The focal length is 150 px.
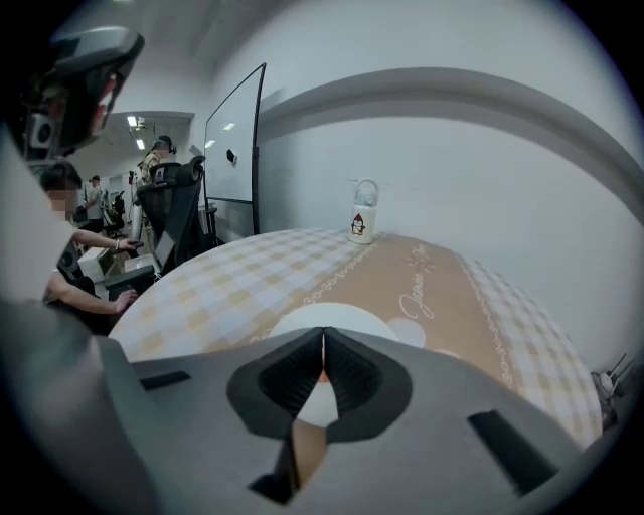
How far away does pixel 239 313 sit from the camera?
192 millimetres

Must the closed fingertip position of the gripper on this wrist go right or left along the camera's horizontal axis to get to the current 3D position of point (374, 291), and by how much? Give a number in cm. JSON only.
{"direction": "right", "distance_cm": 10.3}

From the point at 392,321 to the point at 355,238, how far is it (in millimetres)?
344

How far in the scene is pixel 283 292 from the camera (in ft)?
0.813

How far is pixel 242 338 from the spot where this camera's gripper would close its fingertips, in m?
0.112

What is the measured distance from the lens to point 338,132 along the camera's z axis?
2.341 ft

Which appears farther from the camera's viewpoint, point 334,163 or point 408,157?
point 334,163

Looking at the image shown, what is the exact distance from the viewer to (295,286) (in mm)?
266

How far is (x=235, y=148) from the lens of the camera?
2.685ft

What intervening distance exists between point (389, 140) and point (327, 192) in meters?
0.443

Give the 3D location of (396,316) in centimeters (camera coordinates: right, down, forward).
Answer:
(11.3, 9.4, 20.7)

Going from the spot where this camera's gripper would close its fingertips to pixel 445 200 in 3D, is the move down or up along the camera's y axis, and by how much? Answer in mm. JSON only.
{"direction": "up", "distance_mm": 281}

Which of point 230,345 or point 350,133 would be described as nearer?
point 230,345

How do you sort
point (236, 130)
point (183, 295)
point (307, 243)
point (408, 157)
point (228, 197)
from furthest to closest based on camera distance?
point (228, 197), point (236, 130), point (408, 157), point (307, 243), point (183, 295)

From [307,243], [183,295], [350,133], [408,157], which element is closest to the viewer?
[183,295]

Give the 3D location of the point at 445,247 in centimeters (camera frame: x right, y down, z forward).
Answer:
(53.9, -2.9, 56.1)

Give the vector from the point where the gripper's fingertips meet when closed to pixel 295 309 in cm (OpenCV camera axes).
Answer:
(-3.3, 2.8, 10.7)

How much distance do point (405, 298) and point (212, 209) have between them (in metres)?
1.668

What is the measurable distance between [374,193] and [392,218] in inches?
11.33

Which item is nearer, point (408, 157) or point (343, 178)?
point (408, 157)

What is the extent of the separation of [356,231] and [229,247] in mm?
400

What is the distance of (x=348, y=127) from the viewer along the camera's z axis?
67.1 centimetres

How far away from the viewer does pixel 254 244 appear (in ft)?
1.434

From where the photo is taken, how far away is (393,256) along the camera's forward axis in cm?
42.4

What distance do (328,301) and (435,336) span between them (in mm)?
167

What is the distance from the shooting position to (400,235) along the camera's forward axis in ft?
2.206

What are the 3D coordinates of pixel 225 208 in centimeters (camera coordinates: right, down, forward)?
(-133.3, -63.2, 184.1)
